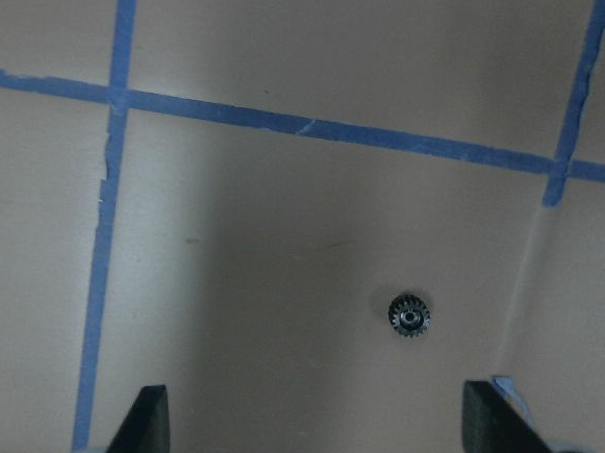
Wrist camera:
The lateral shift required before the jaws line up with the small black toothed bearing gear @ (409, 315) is 6.3 centimeters to the right.
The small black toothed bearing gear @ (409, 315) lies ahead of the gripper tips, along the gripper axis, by 11.3 centimeters.
